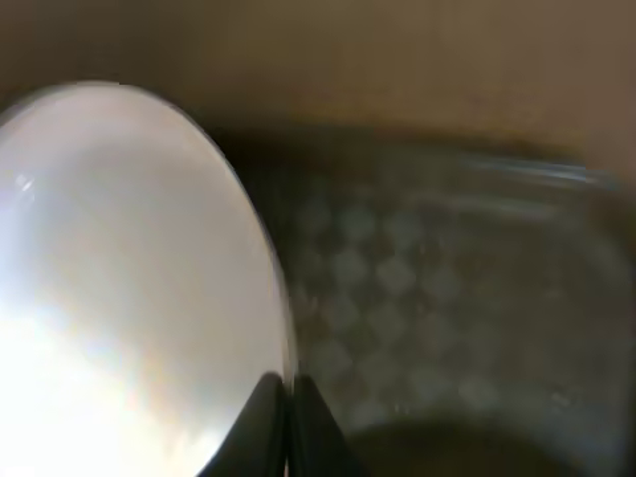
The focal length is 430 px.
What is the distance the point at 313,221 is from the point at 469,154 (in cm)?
6.6

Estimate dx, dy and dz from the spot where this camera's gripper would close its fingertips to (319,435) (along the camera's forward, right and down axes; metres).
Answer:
(-0.029, 0.008, -0.005)

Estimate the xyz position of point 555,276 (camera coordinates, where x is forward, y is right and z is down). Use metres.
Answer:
(0.164, 0.087, 0.014)

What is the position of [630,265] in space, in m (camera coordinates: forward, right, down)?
(0.162, 0.111, 0.010)

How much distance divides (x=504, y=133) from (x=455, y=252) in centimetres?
5.1

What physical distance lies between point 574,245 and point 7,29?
0.915 ft

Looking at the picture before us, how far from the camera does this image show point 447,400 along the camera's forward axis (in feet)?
0.521

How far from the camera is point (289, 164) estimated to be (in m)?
0.179

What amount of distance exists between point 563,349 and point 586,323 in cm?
1.2

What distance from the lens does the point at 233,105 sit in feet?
0.612

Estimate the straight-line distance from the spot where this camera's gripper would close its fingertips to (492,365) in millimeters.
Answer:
97

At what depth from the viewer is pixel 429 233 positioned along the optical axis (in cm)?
16.9

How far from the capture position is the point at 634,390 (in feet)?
0.508

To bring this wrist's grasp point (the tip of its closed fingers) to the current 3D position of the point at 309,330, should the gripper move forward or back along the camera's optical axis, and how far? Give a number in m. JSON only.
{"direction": "forward", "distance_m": 0.074}

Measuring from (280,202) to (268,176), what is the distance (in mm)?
12

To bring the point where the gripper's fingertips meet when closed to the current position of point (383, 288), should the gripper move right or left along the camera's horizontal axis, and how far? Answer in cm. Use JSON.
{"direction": "right", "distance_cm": 3.2}

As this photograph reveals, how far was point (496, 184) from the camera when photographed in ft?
0.553

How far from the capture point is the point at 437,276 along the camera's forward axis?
0.547 feet

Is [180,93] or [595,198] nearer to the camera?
[595,198]

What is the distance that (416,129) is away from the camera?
177mm

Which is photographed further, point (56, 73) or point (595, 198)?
point (56, 73)

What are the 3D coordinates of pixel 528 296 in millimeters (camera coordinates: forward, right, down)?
(163, 76, 21)

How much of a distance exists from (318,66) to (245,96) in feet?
0.112

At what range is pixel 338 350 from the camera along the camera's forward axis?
0.166 metres

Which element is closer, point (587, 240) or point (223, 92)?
point (587, 240)
